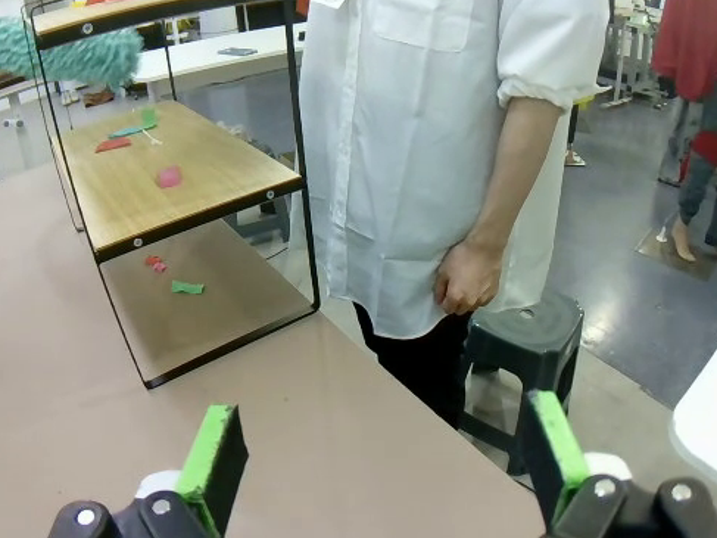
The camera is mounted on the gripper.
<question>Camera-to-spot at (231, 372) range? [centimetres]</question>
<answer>Around 51 cm</answer>
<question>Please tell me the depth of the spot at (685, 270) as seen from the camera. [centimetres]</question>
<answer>Around 194 cm</answer>
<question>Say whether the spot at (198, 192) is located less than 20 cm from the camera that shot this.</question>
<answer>No</answer>
